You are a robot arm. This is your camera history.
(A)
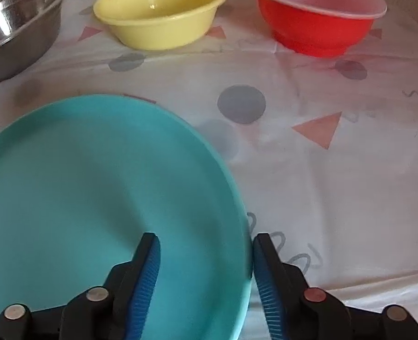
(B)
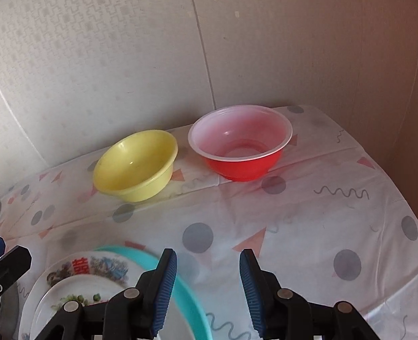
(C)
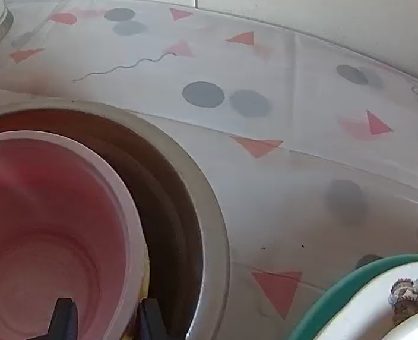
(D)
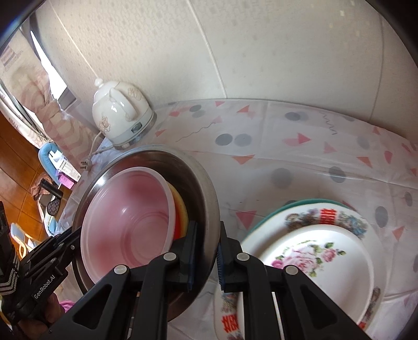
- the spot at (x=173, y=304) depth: 8.3 cm
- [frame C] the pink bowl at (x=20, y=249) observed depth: 15.1 cm
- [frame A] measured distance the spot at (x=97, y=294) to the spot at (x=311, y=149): 13.5 cm
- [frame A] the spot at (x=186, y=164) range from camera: 14.4 cm
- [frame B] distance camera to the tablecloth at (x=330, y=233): 16.7 cm
